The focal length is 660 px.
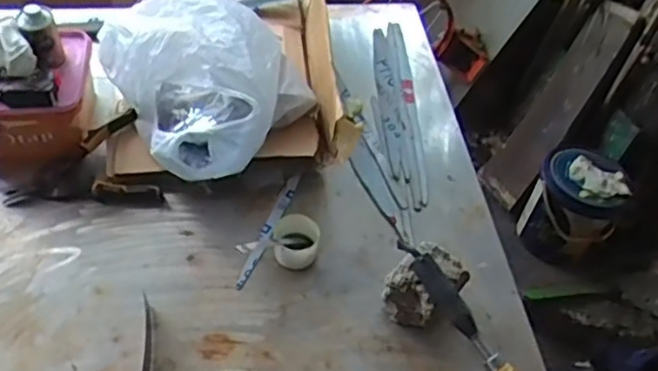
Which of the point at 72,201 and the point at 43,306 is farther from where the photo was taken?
the point at 72,201

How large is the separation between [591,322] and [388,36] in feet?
3.20

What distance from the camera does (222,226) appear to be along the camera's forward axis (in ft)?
3.40

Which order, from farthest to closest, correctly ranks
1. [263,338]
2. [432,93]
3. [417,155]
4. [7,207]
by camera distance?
[432,93]
[417,155]
[7,207]
[263,338]

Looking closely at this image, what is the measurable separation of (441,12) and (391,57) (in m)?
0.74

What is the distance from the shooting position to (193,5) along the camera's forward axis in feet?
3.43

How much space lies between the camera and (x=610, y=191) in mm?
1727

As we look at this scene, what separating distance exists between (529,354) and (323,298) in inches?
12.15

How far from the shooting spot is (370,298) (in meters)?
0.97

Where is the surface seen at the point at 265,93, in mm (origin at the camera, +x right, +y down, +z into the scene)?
(-96, -137, 981)

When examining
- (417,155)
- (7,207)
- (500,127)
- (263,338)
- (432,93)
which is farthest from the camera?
(500,127)

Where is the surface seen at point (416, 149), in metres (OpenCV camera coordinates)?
(0.157, -0.065, 1.178)

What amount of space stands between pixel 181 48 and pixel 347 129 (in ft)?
0.92

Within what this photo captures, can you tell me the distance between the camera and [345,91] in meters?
1.23

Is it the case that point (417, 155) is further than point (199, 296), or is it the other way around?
point (417, 155)

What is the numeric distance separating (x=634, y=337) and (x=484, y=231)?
0.97m

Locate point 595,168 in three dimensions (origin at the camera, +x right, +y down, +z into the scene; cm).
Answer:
(71.5, -4.5, 175.7)

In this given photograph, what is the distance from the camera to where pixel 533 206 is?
6.025 ft

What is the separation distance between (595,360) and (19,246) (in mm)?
965

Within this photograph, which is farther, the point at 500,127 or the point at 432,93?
the point at 500,127

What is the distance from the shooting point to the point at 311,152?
1.08m

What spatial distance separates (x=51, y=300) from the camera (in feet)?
3.03

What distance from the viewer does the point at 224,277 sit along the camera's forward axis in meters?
0.97
